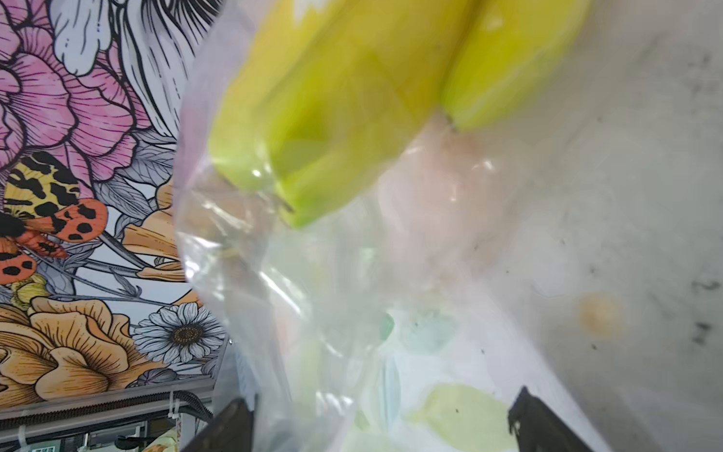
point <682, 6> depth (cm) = 7.9
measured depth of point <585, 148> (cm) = 9.7
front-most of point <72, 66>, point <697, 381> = point <697, 381>
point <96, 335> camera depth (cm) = 43.4
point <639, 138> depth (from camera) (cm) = 8.5
